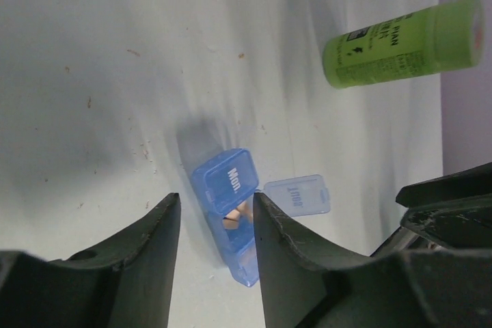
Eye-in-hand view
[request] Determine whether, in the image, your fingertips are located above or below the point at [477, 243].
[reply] In the image, the fingertips are above the point at [477, 243].
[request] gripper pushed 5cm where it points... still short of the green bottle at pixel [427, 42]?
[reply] Yes
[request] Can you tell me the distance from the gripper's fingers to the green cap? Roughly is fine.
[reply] Around 21cm to the green cap.
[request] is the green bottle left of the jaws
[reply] No
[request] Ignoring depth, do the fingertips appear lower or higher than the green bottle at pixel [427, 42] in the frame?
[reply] In the frame, the fingertips appear lower than the green bottle at pixel [427, 42].
